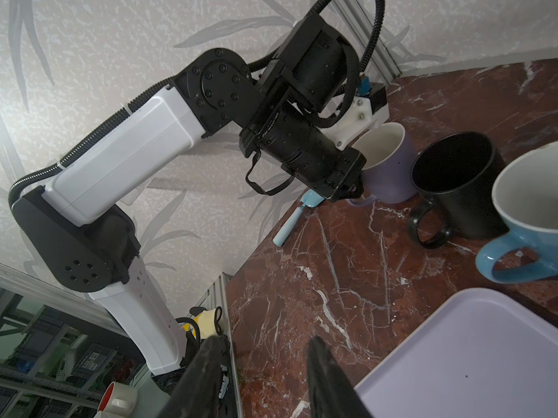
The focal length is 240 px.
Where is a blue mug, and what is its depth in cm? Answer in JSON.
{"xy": [546, 176], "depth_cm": 21.6}
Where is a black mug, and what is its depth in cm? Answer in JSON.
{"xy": [455, 170], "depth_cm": 31.8}
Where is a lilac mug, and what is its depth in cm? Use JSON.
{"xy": [388, 159], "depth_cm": 32.9}
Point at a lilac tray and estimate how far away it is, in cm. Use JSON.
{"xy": [486, 364], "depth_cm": 23.4}
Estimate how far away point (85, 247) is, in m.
0.260
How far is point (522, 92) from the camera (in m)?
0.354
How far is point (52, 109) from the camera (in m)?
0.539
